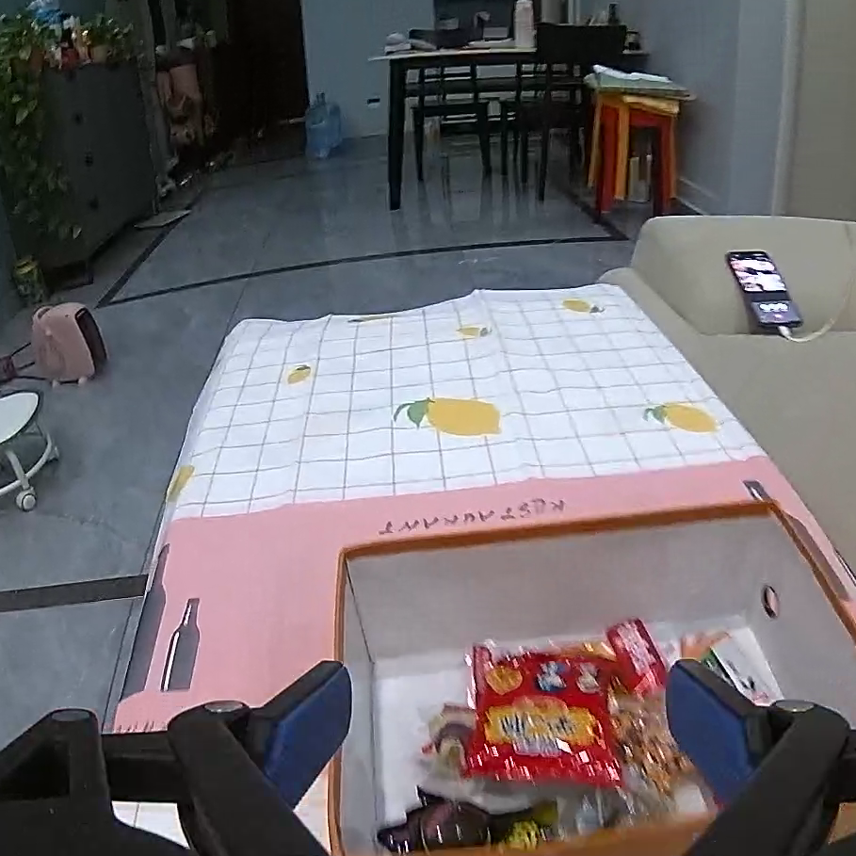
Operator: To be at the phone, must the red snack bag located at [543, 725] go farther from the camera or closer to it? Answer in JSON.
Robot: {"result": "farther"}
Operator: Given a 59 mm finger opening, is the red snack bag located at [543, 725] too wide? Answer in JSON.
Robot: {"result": true}
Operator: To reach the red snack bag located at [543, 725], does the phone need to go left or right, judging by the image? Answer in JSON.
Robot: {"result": "left"}
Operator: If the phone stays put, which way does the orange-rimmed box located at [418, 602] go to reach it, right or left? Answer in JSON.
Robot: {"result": "right"}
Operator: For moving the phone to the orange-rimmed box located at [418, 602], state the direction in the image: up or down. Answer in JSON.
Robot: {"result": "down"}
